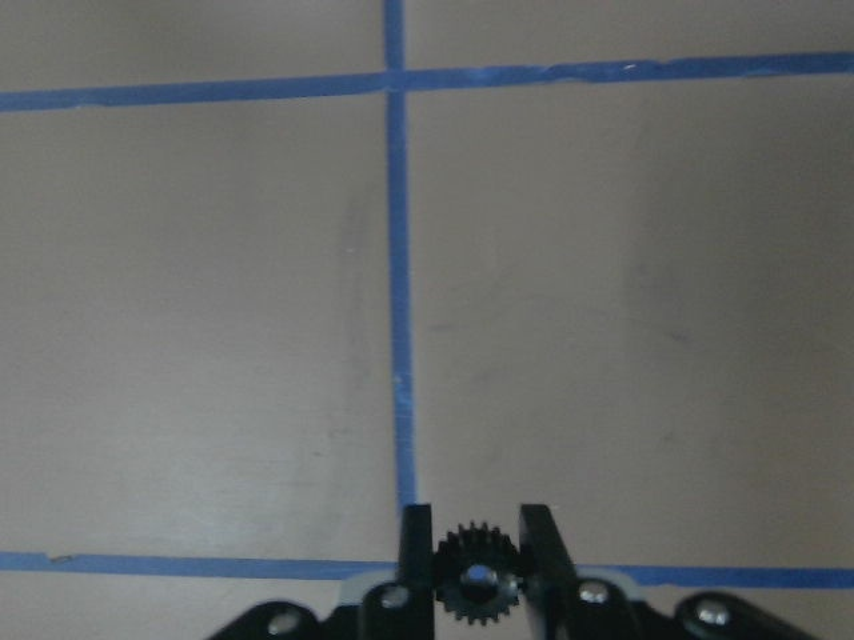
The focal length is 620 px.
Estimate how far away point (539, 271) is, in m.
0.296
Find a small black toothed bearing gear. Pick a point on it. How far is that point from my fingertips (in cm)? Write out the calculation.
Where the fingertips would meet: pixel (475, 543), depth ≈ 16.0 cm
Small black toothed bearing gear: pixel (475, 560), depth ≈ 13.2 cm
Forward = object depth - fingertip depth = 13.2 - 16.0 = -2.8 cm
Right of the fingertips ≈ -0.2 cm
Down from the fingertips ≈ -0.7 cm
Straight-line distance = sqrt(forward^2 + right^2 + down^2) = sqrt((-2.8)^2 + (-0.2)^2 + (-0.7)^2) = 2.9 cm
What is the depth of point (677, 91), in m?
0.289
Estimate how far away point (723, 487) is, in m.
0.291
